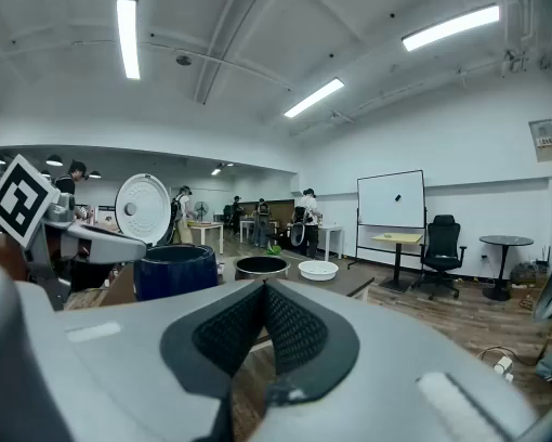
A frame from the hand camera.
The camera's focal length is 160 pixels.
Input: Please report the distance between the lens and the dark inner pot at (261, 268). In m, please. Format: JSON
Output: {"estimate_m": 0.756}
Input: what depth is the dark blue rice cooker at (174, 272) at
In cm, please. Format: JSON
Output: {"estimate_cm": 40.9}
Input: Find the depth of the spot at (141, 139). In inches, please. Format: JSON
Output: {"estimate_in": 87.1}
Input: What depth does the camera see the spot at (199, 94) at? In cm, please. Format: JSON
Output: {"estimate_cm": 246.9}
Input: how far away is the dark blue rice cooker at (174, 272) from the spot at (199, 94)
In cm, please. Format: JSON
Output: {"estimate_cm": 355.3}
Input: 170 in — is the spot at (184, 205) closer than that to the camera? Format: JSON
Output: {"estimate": true}
